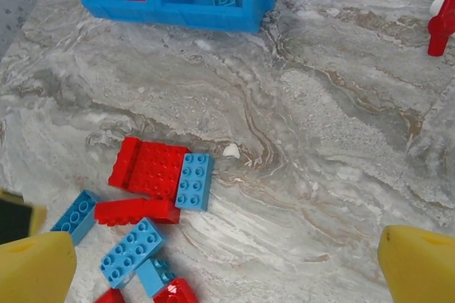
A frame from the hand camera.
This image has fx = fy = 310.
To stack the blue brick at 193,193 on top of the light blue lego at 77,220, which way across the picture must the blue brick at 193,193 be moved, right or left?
left
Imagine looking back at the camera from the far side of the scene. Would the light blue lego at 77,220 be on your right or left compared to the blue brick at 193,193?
right
